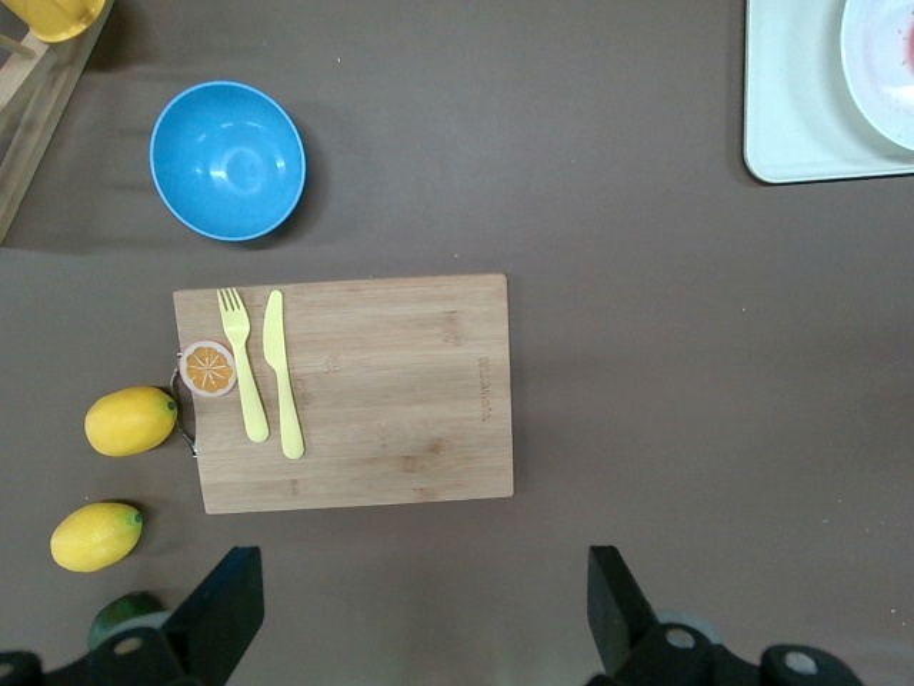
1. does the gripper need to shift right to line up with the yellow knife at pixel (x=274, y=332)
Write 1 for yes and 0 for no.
0
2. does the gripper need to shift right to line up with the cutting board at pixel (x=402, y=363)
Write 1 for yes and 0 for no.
0
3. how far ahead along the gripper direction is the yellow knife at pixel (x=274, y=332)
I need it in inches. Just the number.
15.5
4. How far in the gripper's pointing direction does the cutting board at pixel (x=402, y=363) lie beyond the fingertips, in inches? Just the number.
15.9
